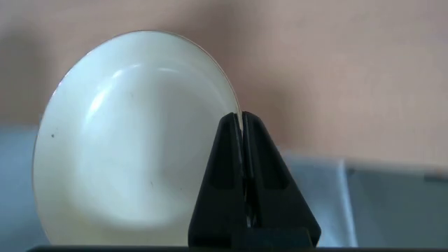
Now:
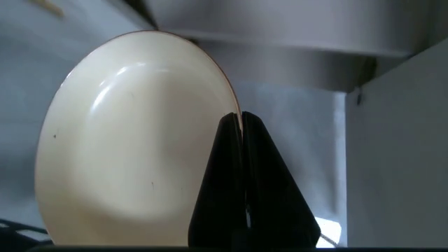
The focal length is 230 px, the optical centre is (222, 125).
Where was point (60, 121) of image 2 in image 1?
moved
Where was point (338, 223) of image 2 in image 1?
out of view
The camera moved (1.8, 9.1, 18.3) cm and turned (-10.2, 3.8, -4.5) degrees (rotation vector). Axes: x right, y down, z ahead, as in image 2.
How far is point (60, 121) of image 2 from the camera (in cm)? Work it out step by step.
In image 1: it moved, so can't triangulate
Depth by eye ≈ 15.6 cm
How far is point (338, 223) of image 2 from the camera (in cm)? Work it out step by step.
In image 1: out of view, so can't triangulate
Depth by eye ≈ 68.9 cm
